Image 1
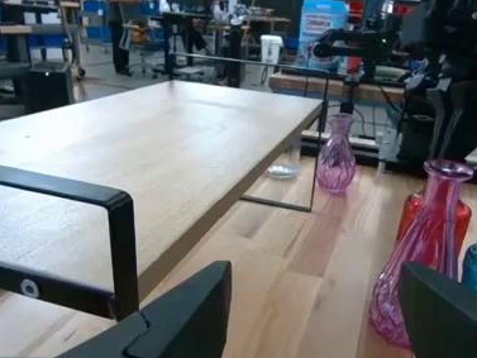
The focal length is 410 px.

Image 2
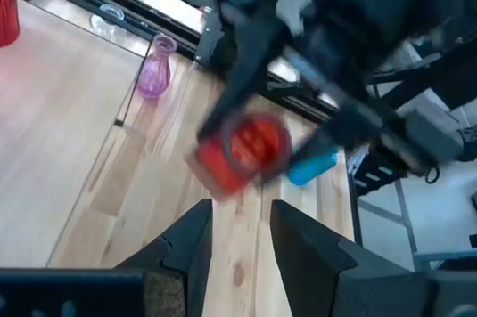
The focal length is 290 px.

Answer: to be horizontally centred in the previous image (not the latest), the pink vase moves left.
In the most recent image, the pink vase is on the left.
